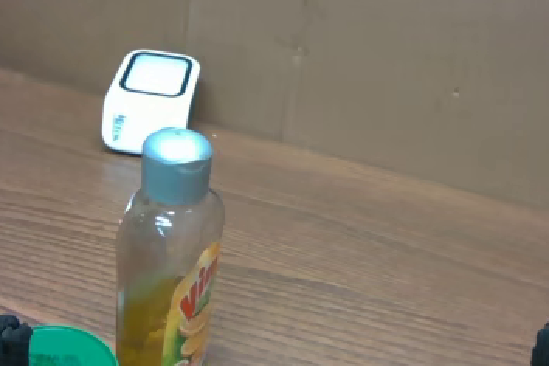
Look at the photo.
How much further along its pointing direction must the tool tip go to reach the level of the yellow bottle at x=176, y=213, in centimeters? ~12.1 cm
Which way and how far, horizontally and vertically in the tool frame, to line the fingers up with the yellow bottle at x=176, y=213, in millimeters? left: 52 mm and down: 43 mm
